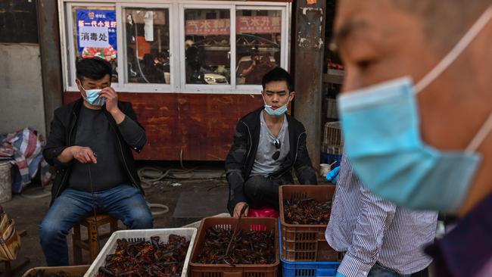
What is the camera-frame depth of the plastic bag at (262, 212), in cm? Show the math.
Edges: (247, 211), (278, 212)
True span parallel to the image plane ≈ 27.3 cm
Span in pixels = √((278 − 247)² + (212 − 211)²) = 31 px
Focal length ≈ 420 px
Distance = focal length × true span / span in pixels = 420 × 27.3 / 31 = 369.9 cm
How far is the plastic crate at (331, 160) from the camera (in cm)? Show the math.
Edges: (320, 160), (340, 160)
True span parallel to the image plane ≈ 32.5 cm
Span in pixels = 340 − 320 = 20 px
Distance = focal length × true span / span in pixels = 420 × 32.5 / 20 = 682.5 cm
